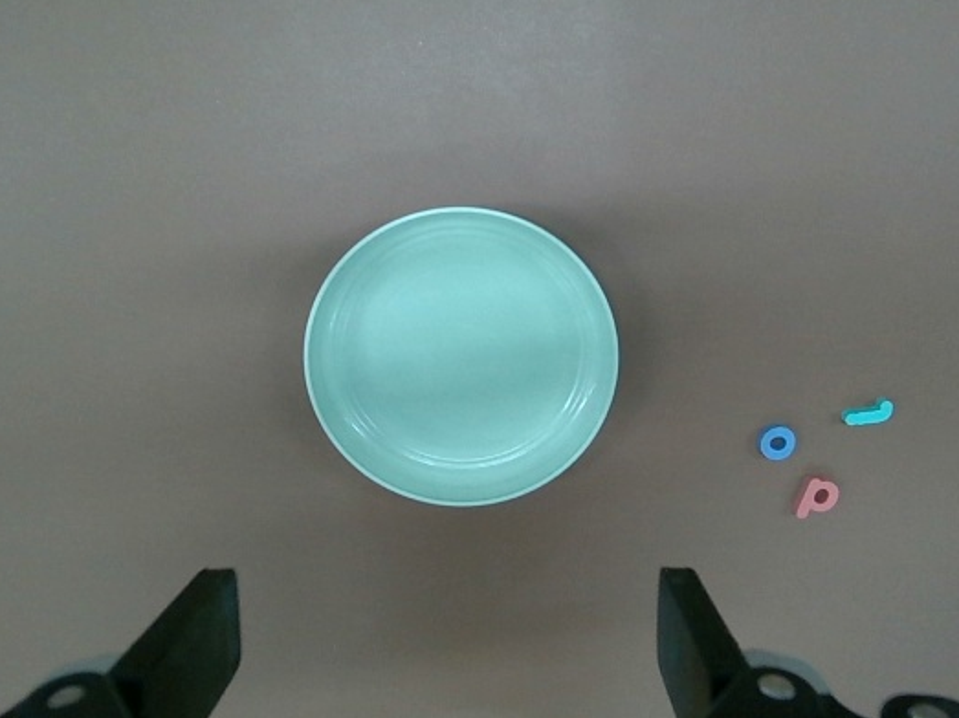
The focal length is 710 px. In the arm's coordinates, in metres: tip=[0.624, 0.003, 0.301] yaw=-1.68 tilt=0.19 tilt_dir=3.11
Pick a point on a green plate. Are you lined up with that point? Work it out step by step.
Green plate: pixel (462, 354)
Going straight down, the gripper lands at: (471, 283)
Offset right in the picture ≈ -0.007 m
Offset up in the picture ≈ -0.048 m
Picture right, in the arm's axes = (cos(yaw), sin(yaw)) = (cos(-1.68), sin(-1.68)) = (-0.109, -0.994)
Picture up, in the arm's axes = (-sin(yaw), cos(yaw)) = (0.994, -0.109)
Move = offset right · picture right + offset up · picture up = -0.007 · (-0.109, -0.994) + (-0.048) · (0.994, -0.109) = (-0.047, 0.012) m
New position = tip + move = (0.624, 0.003) + (-0.047, 0.012) = (0.577, 0.015) m
Length of the move = √((-0.047)² + 0.012²) = 0.049 m
Lined up (within 0.02 m)? 0.049 ≥ 0.02, so no
